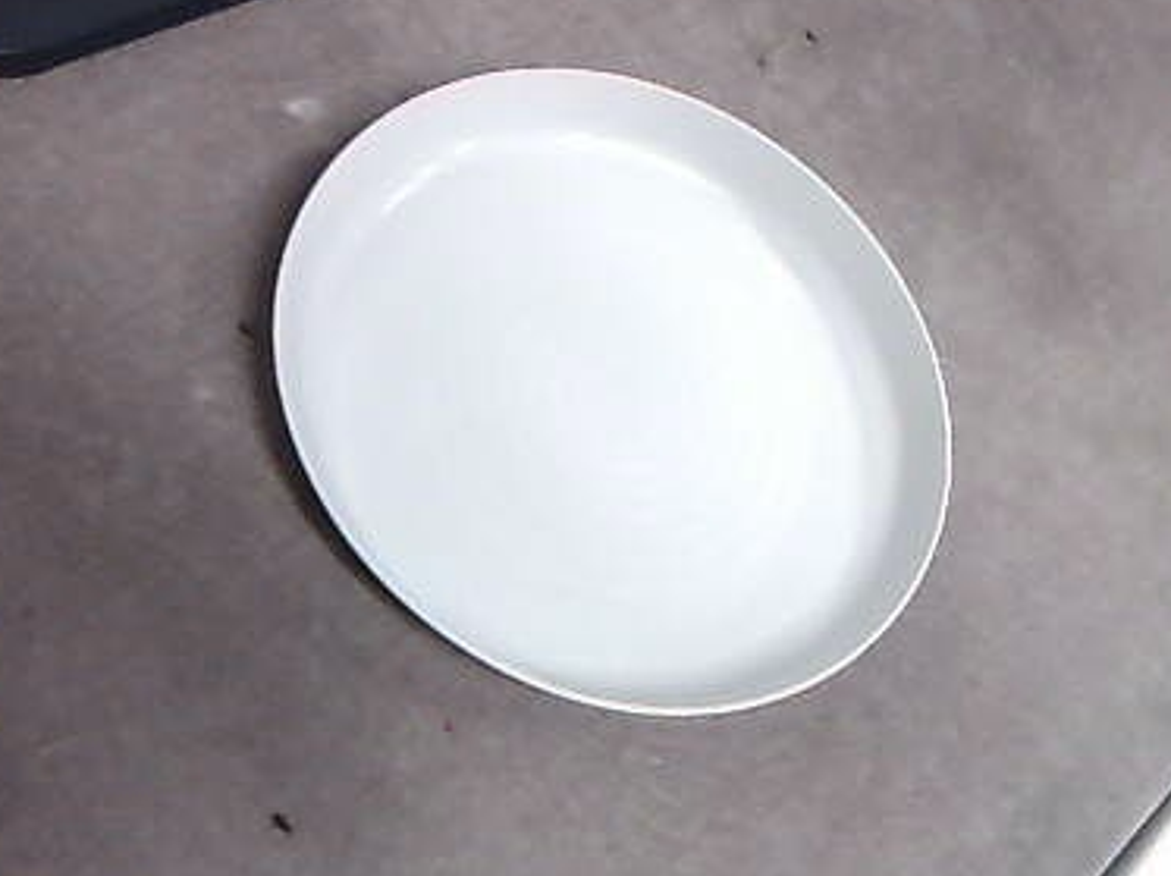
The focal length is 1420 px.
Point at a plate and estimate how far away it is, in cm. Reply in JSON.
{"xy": [607, 375], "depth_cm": 38.9}
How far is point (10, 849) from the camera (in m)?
0.295
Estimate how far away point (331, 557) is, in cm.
34.4
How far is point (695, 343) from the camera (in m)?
0.405
